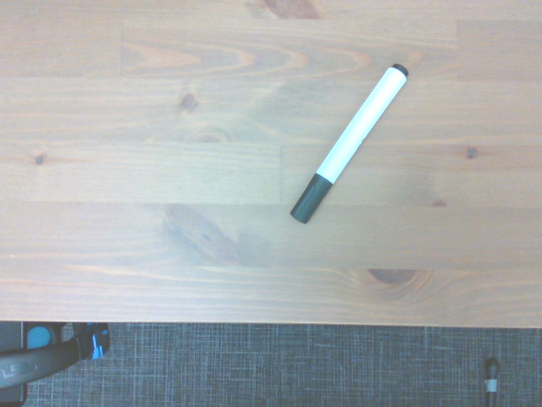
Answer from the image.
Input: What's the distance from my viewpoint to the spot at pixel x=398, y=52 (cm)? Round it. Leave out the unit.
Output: 37
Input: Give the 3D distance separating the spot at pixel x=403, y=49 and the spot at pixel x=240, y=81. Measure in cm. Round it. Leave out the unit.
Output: 12
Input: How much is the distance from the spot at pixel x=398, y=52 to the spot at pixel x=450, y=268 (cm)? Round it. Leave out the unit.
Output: 16
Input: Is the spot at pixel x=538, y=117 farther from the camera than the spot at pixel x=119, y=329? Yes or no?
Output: No.
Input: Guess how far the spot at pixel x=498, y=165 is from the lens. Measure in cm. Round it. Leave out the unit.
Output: 37
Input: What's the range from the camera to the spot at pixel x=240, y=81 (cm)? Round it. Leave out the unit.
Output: 37
